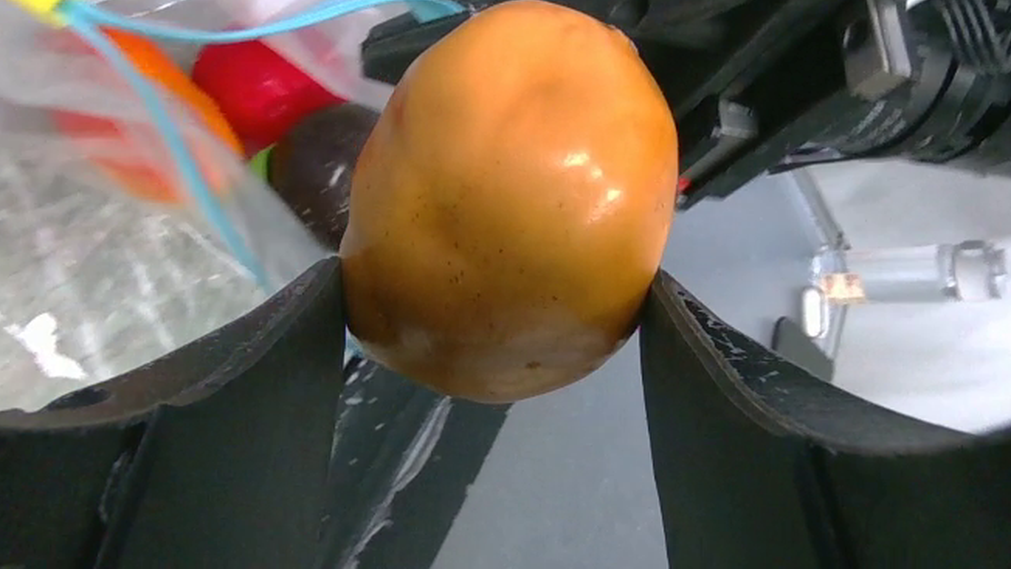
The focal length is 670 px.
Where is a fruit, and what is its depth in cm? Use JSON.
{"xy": [509, 197], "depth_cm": 11.2}
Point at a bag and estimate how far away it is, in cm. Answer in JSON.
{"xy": [59, 135], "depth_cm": 29.9}
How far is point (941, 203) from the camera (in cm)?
87.8
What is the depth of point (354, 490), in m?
0.377
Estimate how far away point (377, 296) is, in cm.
12.9
